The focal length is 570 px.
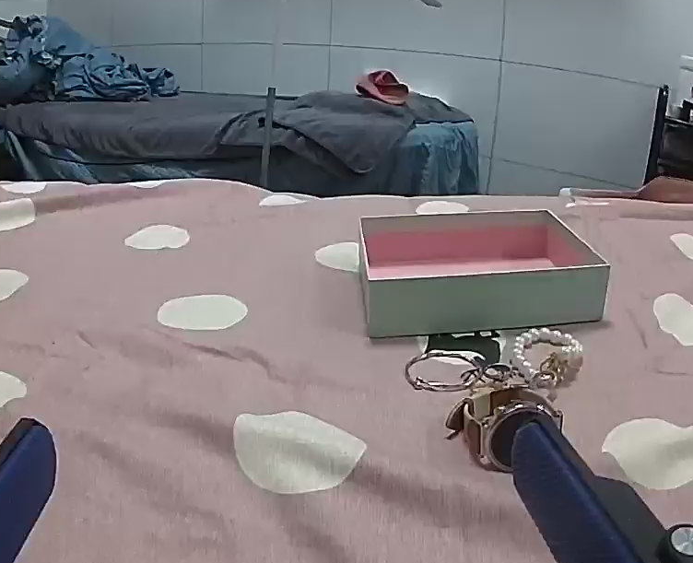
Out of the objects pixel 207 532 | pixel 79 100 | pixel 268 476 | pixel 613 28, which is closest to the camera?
pixel 207 532

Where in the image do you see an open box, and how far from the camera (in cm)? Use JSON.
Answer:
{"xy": [485, 299], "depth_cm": 42.6}

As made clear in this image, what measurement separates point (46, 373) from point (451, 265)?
38.9 cm

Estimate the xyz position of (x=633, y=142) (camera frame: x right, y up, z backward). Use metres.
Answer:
(0.832, 0.383, -1.442)

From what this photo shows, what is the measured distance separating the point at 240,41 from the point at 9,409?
1.97m

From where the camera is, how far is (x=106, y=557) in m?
0.21

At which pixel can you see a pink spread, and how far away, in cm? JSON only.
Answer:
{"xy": [190, 493], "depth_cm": 25.2}

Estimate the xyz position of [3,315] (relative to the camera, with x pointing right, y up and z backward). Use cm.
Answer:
(-27.0, -3.0, -39.0)

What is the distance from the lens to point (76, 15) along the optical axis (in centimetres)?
237.0

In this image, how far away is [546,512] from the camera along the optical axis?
0.323ft

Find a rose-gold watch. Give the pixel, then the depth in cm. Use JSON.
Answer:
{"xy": [494, 424], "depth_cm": 28.4}

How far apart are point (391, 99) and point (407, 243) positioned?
2.452 ft

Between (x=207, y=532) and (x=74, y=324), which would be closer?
(x=207, y=532)

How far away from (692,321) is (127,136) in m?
1.37

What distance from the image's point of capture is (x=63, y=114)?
1.55 m

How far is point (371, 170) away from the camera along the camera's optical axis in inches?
45.04

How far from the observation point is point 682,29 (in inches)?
49.50

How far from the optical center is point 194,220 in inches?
25.12

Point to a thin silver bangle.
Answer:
(434, 370)

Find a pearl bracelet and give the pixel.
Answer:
(546, 350)

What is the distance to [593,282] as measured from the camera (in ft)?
1.39

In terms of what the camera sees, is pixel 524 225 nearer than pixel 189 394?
No
